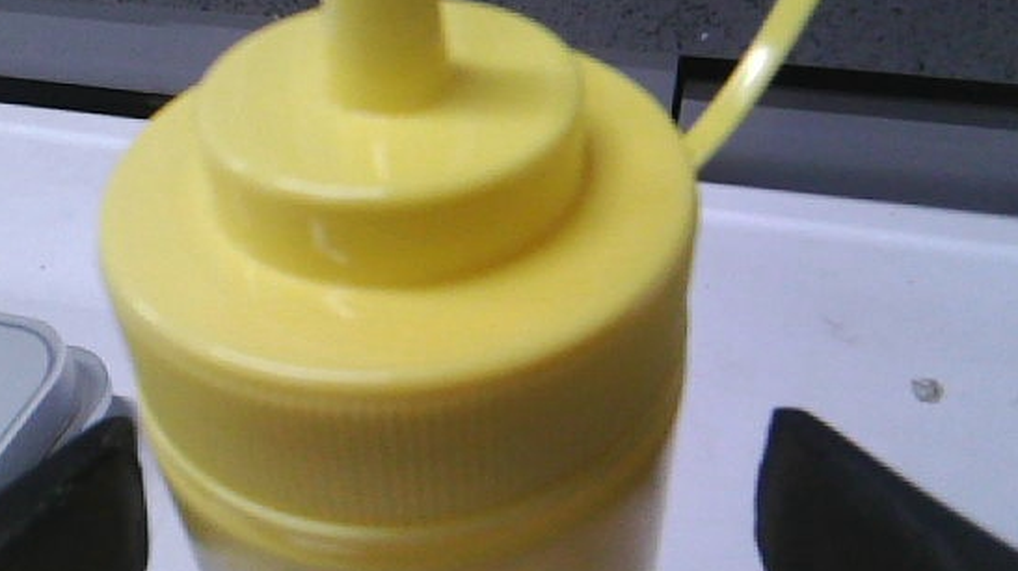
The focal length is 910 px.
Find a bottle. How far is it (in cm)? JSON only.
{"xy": [395, 252], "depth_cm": 7.6}
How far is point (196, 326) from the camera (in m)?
0.076
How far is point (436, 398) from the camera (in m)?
0.074
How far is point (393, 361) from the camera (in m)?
0.073
